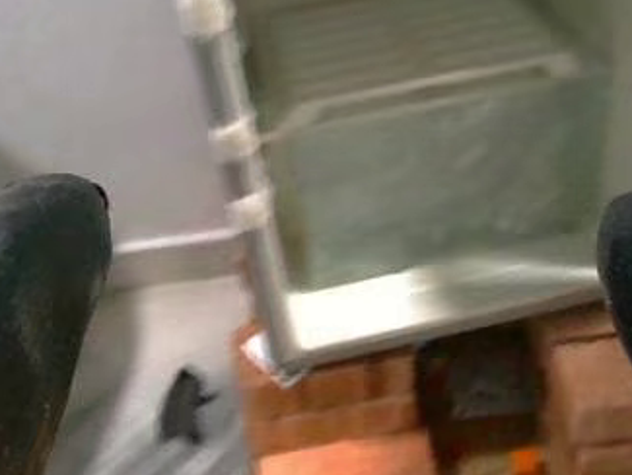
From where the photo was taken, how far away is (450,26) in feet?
2.779

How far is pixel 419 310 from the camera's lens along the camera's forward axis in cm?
86.6

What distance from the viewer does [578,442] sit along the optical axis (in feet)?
2.731

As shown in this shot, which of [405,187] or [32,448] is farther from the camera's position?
[405,187]

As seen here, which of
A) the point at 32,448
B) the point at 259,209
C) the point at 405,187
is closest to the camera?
the point at 32,448

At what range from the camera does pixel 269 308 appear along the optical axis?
2.647 feet

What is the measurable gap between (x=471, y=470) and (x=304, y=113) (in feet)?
1.604

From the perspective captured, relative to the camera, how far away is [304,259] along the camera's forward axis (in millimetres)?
884

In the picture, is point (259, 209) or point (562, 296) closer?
point (259, 209)

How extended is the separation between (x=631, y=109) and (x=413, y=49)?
9.08 inches

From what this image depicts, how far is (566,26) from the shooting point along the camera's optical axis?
0.819 m

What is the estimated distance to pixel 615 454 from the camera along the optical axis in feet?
2.757

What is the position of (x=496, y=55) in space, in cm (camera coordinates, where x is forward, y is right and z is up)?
(79.3, 18.5, 18.6)

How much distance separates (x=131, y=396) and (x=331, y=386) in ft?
1.213

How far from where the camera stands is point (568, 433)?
845 millimetres

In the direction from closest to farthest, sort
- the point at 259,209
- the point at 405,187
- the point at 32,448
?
1. the point at 32,448
2. the point at 259,209
3. the point at 405,187

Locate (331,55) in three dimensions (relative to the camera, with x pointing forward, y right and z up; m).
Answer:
(0.832, 0.017, 0.195)

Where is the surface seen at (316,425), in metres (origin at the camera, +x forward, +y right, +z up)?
(0.937, 0.000, -0.218)

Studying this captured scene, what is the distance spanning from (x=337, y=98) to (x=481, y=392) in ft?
1.565

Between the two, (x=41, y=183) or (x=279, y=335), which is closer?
(x=41, y=183)

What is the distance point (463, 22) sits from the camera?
0.847m

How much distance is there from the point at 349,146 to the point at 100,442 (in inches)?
22.29

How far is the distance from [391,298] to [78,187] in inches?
31.49
